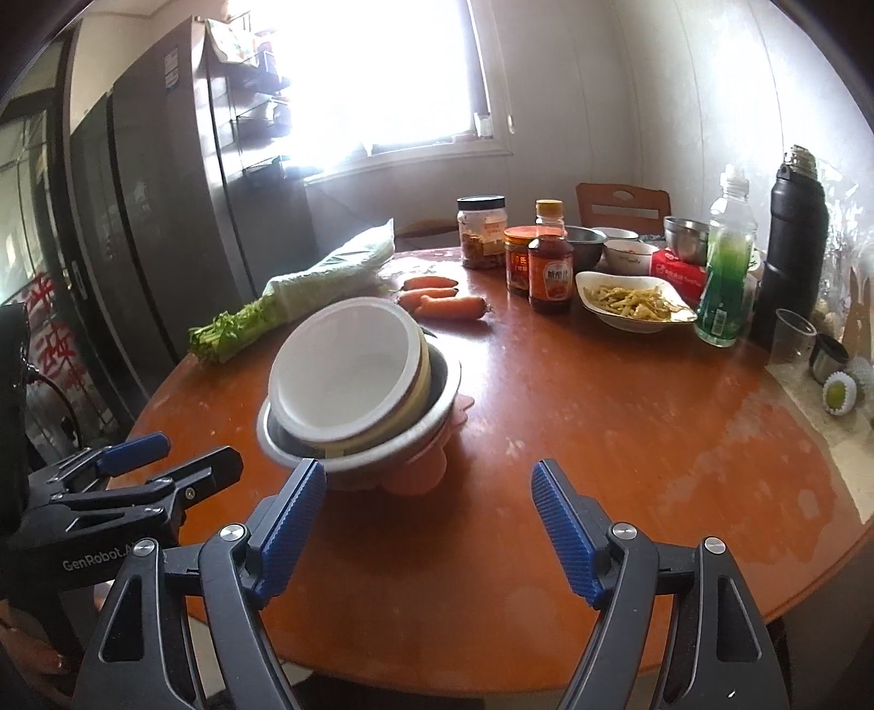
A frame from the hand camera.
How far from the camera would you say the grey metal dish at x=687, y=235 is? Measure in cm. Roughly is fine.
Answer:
roughly 36cm
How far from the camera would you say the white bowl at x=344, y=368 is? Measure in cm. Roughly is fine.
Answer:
roughly 24cm
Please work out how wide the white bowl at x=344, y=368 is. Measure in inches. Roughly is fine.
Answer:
roughly 4in
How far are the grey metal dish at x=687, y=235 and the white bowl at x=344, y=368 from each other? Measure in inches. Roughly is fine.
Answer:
roughly 20in
